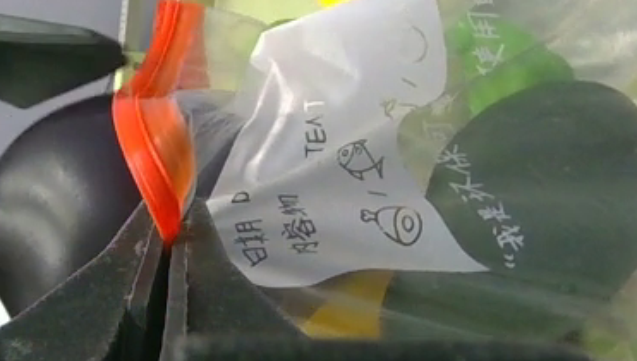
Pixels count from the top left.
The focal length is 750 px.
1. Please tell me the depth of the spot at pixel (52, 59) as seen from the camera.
Approx. 189 mm
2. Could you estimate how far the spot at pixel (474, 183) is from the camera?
Approx. 182 mm
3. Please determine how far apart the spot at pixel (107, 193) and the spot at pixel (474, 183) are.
Approx. 86 mm
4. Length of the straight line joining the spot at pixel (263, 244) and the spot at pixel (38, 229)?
Approx. 57 mm
